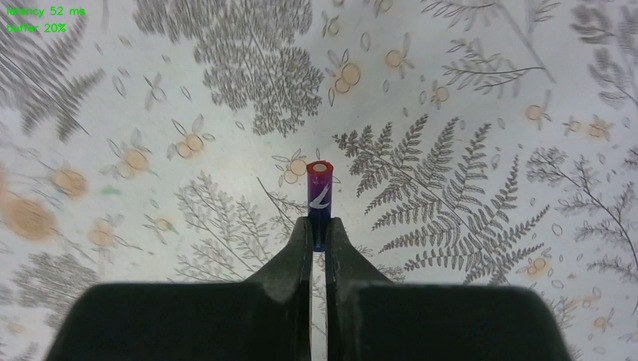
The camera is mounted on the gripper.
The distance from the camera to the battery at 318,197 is five inches.
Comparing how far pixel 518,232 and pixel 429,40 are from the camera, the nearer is pixel 429,40.
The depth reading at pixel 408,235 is eight inches.
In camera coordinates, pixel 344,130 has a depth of seven inches.
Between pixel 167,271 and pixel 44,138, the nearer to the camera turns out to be pixel 44,138.
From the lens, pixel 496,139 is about eight inches away.
